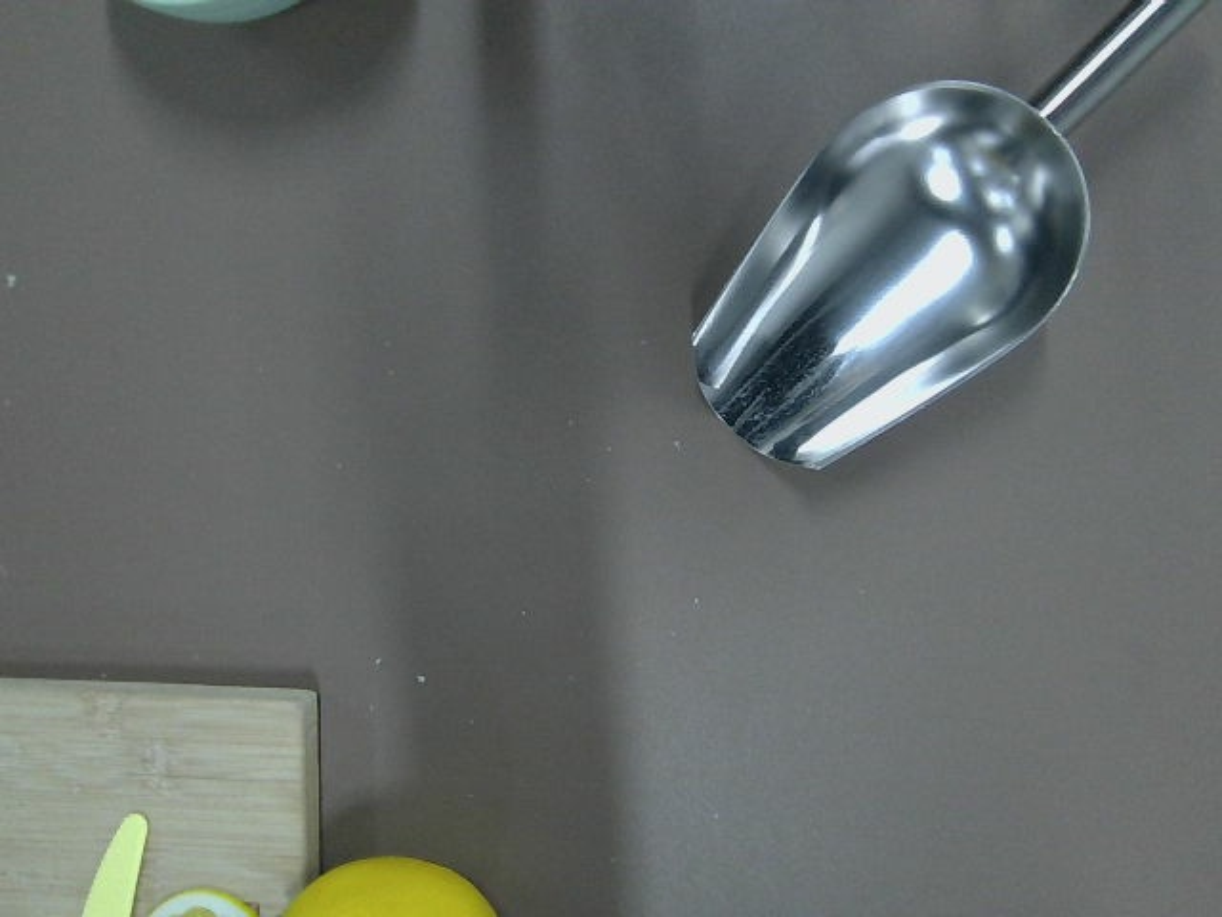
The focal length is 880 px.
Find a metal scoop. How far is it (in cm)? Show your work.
Location: (888, 266)
Edge pixels: (866, 110), (1054, 308)
Span in pixels = sqrt((1054 - 866)^2 + (308 - 110)^2) = 273 px
True span ≈ 9.4 cm
Depth = focal length * true span / span in pixels = 880 * 9.4 / 273 = 30.3 cm
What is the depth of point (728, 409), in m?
0.343
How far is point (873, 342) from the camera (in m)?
0.323
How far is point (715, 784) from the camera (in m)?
0.356
